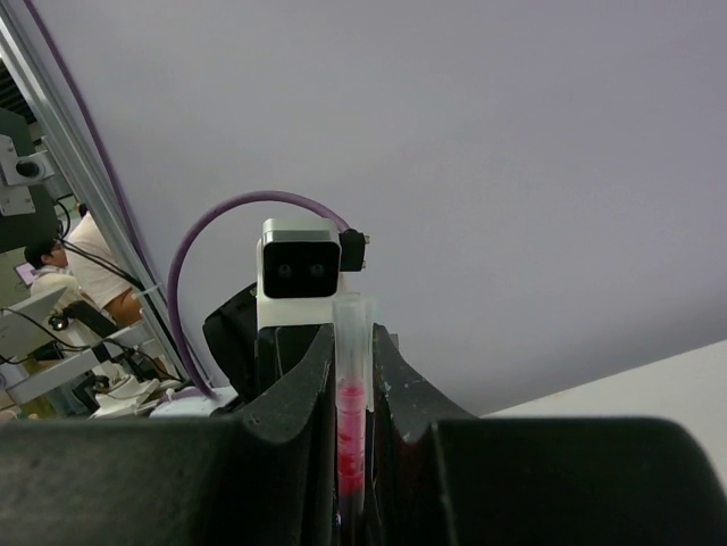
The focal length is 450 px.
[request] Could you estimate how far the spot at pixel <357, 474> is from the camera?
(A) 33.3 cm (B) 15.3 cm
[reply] B
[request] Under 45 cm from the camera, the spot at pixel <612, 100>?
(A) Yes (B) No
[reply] B
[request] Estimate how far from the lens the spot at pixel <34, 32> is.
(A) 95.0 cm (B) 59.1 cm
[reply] B
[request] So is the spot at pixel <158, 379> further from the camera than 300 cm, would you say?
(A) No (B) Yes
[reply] A
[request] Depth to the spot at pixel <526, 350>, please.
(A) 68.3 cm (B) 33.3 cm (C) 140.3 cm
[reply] A
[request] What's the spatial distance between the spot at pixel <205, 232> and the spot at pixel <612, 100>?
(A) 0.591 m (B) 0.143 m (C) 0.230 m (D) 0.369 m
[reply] A
